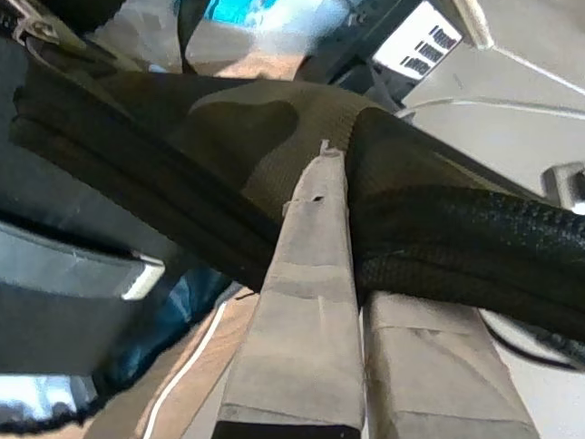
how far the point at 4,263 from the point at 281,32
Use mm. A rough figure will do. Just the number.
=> 338
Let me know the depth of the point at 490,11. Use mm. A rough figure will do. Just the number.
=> 630
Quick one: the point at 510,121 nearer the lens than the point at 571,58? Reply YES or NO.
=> NO
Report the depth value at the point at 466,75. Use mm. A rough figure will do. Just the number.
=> 760
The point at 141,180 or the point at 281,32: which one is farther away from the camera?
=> point at 281,32
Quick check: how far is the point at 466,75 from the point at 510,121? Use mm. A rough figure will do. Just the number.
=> 88
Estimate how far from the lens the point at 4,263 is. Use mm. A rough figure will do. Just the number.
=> 283
